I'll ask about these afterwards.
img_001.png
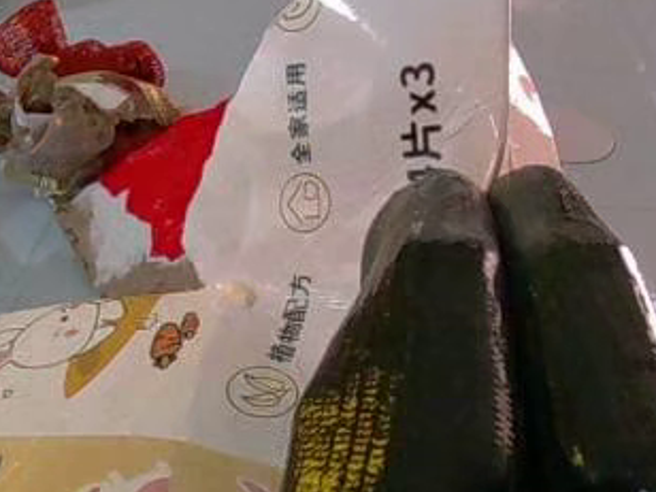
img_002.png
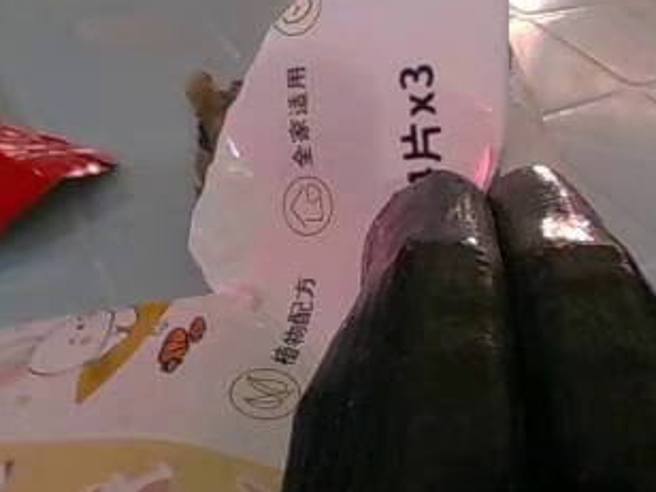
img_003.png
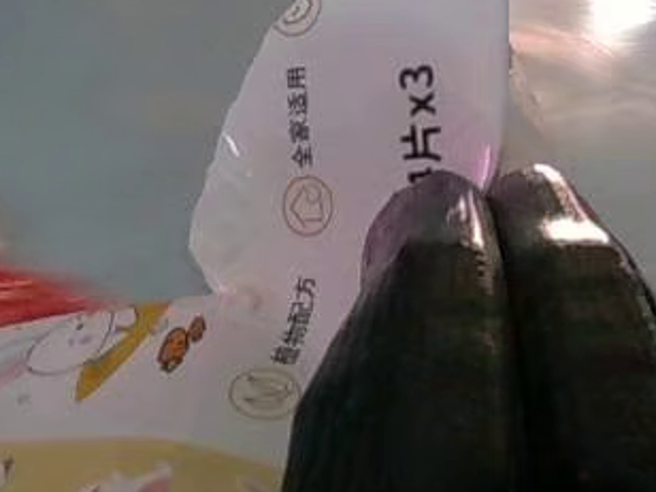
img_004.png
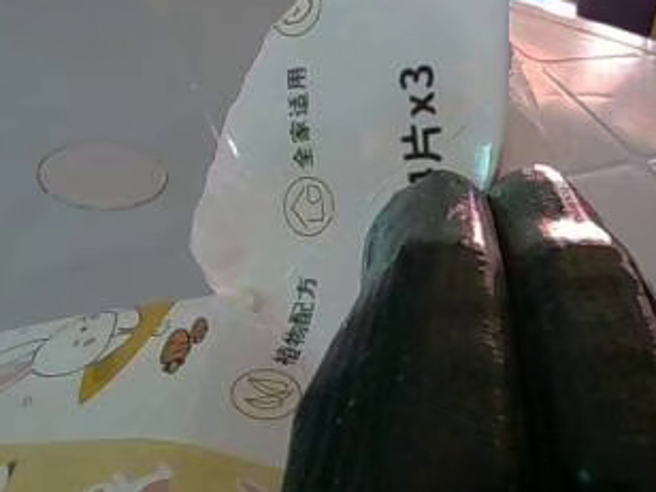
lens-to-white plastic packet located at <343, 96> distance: 132 millimetres.
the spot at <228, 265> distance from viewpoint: 148 millimetres.
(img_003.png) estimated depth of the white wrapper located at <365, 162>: 128 millimetres.
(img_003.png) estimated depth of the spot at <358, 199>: 129 millimetres.
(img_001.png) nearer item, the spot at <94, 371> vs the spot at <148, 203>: The spot at <94, 371>.
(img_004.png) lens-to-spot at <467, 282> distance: 68 millimetres.
